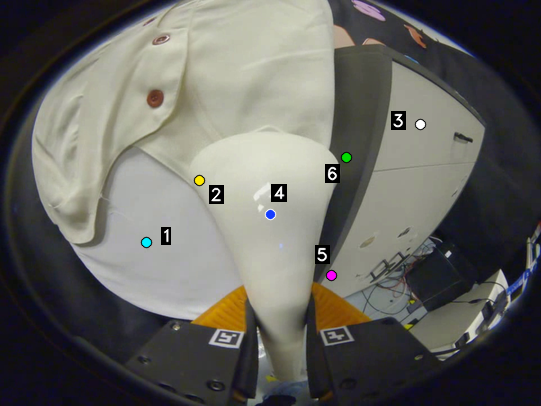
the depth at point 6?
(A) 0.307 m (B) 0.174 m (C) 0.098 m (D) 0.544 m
B
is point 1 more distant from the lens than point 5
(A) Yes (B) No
B
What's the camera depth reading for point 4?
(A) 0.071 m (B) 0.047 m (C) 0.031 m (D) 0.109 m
D
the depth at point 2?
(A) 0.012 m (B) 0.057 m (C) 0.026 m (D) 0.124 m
D
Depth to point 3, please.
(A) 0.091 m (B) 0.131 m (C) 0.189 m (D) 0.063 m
B
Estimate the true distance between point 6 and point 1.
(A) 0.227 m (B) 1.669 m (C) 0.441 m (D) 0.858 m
A
